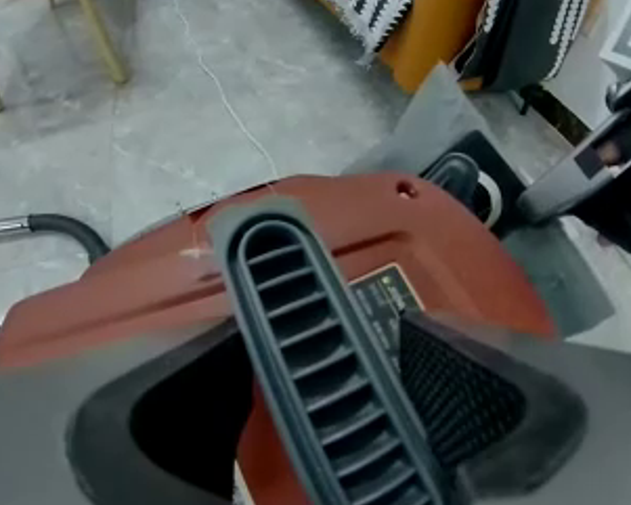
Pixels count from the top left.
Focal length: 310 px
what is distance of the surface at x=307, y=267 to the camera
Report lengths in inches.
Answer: about 3.8 in
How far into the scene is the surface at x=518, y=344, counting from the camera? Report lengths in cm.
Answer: about 7.0 cm
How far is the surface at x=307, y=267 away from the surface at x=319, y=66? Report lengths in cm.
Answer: about 101.1 cm
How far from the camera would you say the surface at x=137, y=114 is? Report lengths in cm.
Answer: about 71.1 cm
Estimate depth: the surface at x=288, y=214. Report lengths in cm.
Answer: about 9.9 cm
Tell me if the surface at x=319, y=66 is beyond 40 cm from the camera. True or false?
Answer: true
